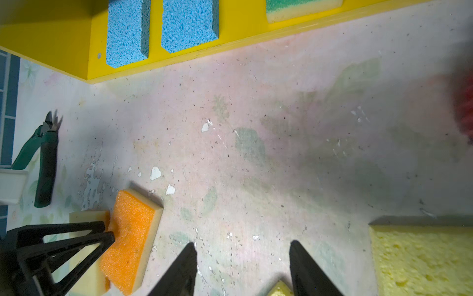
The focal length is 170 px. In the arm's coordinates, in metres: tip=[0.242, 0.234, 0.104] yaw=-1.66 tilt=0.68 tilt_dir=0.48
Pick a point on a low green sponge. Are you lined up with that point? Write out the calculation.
Low green sponge: pixel (281, 9)
Where the gripper would land if it went straight down: (273, 212)
Error right in the picture ≈ 0.019 m
Error up in the picture ≈ 0.188 m
Picture right, in the arm's axes = (cos(yaw), sin(yaw)) = (cos(-1.66), sin(-1.66)) = (-0.089, -0.996)
Picture up, in the arm's axes = (-sin(yaw), cos(yaw)) = (0.996, -0.089)
Move = error right * picture right + error up * picture up = 0.019 * (-0.089, -0.996) + 0.188 * (0.996, -0.089) = (0.186, -0.036) m
New position = tip + move = (0.242, 0.234) + (0.186, -0.036) = (0.428, 0.198) m
Length of the move = sqrt(0.186^2 + (-0.036)^2) = 0.189 m
Lined up (within 0.02 m)? 0.189 >= 0.02, so no
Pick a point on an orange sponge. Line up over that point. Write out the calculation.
Orange sponge: pixel (137, 213)
Where the gripper would land if it went straight down: (273, 212)
Error right in the picture ≈ -0.178 m
Error up in the picture ≈ -0.010 m
Picture right, in the arm's axes = (cos(yaw), sin(yaw)) = (cos(-1.66), sin(-1.66)) = (-0.089, -0.996)
Picture up, in the arm's axes = (-sin(yaw), cos(yaw)) = (0.996, -0.089)
Move = error right * picture right + error up * picture up = -0.178 * (-0.089, -0.996) + (-0.010) * (0.996, -0.089) = (0.006, 0.178) m
New position = tip + move = (0.242, 0.234) + (0.006, 0.178) = (0.248, 0.412) m
Length of the move = sqrt(0.006^2 + 0.178^2) = 0.178 m
Lined up before moving (within 0.02 m)? 0.178 >= 0.02, so no
